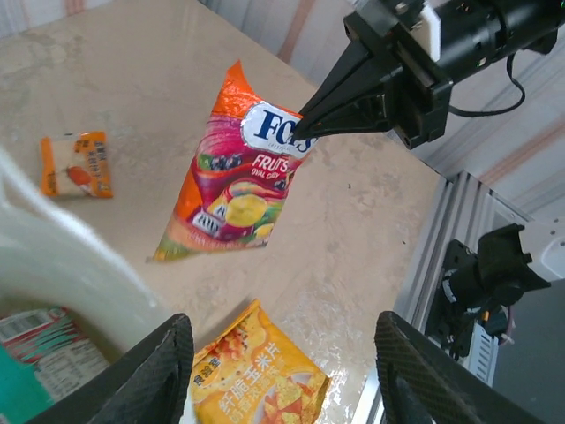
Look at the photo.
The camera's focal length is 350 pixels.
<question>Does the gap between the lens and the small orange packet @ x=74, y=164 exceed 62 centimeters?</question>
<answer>No</answer>
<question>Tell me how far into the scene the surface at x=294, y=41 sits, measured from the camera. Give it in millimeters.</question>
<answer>The camera is 751 millimeters from the surface at x=294, y=41.</answer>
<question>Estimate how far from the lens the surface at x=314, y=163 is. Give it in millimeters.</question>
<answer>I'd say 597 millimeters.</answer>
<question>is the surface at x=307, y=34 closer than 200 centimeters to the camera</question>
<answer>Yes</answer>
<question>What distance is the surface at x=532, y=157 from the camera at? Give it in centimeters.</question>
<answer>The camera is 66.8 centimeters from the surface at x=532, y=157.</answer>
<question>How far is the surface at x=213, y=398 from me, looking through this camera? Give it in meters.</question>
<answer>Close to 0.345 meters.</answer>
